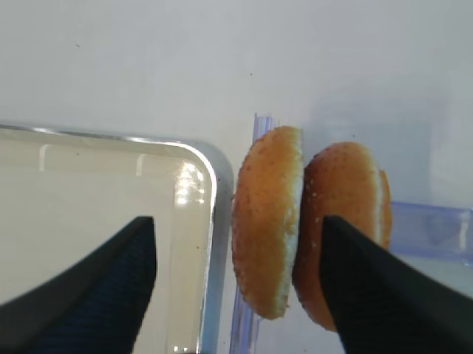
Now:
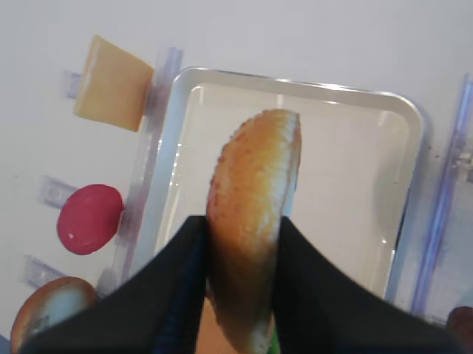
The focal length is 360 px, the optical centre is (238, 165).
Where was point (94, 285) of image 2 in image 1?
out of view
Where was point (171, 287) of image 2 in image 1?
on the gripper
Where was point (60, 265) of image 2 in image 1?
out of view
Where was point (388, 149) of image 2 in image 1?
[183, 205]
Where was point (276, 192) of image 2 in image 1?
moved
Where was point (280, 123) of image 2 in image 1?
moved
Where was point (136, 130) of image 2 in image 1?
out of view
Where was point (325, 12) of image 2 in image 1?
[82, 28]
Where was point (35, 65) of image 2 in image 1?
out of view
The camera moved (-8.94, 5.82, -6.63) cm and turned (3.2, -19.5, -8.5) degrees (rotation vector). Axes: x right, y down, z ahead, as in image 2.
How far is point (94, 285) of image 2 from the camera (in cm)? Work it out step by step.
In image 1: out of view, so can't triangulate
Depth by eye ≈ 46.4 cm
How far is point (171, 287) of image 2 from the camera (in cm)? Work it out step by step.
In image 1: it moves with the camera, so can't triangulate
Depth by eye ≈ 7.5 cm
